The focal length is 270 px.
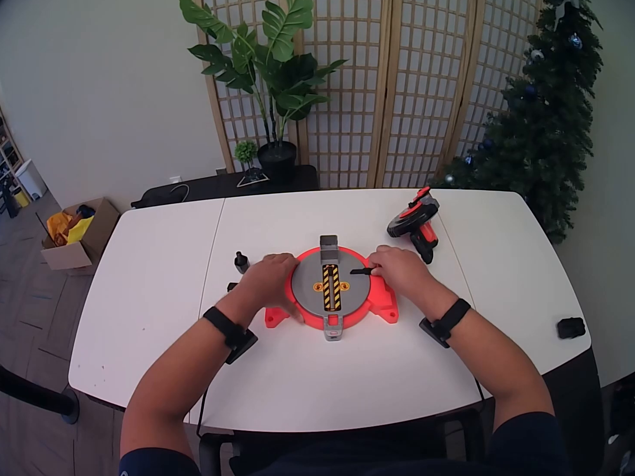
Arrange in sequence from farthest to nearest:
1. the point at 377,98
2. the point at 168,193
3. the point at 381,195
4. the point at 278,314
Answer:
the point at 168,193, the point at 377,98, the point at 381,195, the point at 278,314

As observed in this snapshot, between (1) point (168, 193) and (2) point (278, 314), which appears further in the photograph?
(1) point (168, 193)

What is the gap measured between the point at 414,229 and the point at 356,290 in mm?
183

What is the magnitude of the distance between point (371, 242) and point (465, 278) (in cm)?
24.1

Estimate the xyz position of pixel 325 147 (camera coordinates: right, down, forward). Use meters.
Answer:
(0.039, -0.452, 1.273)

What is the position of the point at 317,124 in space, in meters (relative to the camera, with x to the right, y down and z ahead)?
(0.000, -0.543, 1.185)

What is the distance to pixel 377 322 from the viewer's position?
0.49m

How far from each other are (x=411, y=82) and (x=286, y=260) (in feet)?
3.40

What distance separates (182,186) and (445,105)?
1.40 m

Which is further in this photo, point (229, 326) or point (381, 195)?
point (381, 195)

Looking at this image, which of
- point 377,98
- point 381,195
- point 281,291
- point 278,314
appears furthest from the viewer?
point 377,98

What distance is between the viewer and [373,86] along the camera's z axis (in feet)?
3.40

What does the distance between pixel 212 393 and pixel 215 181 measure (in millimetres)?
1105

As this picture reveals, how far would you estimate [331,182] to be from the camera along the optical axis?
143.4cm

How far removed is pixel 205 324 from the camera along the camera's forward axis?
13.24 inches

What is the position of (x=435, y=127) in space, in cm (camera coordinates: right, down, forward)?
(60.3, -57.2, 118.2)

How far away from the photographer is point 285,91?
833 millimetres

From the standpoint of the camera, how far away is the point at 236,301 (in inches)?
14.46

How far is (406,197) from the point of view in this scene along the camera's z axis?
2.371 ft

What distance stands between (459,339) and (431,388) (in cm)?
13.7

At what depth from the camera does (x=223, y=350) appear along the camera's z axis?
334 millimetres

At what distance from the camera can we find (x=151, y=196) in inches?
45.92

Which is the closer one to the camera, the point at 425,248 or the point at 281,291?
the point at 281,291
